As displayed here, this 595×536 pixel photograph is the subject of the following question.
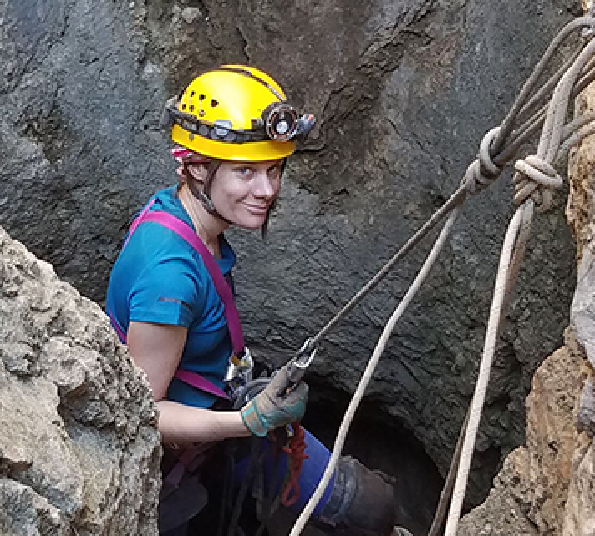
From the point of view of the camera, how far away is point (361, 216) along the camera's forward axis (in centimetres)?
508

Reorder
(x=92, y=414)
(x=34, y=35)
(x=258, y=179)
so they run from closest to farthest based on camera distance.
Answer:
(x=92, y=414) < (x=258, y=179) < (x=34, y=35)

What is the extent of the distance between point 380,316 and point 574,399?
2.34 m

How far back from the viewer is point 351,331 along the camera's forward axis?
5.11 meters

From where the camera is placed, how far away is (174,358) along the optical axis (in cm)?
283

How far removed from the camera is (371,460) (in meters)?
5.57

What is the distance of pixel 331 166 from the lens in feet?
16.9

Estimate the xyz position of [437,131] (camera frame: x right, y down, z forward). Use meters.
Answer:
(0.55, -0.54, 4.78)

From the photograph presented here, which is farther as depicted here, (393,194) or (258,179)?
(393,194)

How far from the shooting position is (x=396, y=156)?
4.97 metres

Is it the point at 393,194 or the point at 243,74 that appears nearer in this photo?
the point at 243,74

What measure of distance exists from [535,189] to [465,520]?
163cm

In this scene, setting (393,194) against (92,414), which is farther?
(393,194)

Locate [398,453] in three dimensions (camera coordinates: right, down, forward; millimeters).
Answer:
(447, 816, 5446)

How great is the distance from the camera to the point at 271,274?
5.23m

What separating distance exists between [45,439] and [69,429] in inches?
6.4

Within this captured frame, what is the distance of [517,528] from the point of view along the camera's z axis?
9.91 ft

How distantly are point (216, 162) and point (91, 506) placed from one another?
1237 millimetres

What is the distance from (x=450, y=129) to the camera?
471 centimetres

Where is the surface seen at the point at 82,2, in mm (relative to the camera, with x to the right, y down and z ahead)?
(-845, -1047, 4825)

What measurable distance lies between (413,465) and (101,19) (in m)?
2.31

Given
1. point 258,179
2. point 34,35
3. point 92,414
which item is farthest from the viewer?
point 34,35

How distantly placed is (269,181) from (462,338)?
1.95 m
